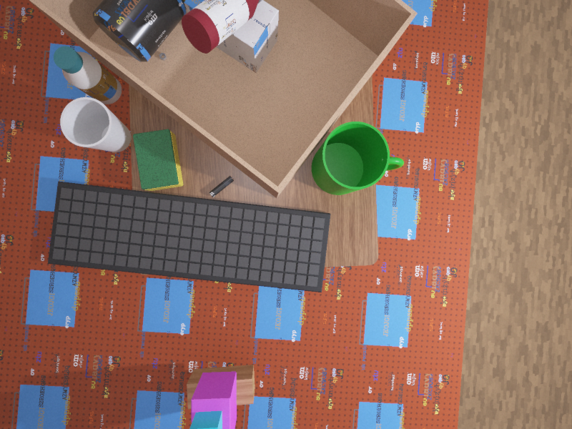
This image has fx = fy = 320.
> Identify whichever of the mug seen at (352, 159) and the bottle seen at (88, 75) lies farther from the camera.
The mug
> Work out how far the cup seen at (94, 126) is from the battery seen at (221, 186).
212 mm
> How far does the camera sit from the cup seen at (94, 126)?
489 mm
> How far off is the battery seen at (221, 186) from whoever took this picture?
515 mm
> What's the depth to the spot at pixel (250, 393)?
481 mm
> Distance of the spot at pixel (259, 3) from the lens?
449 mm
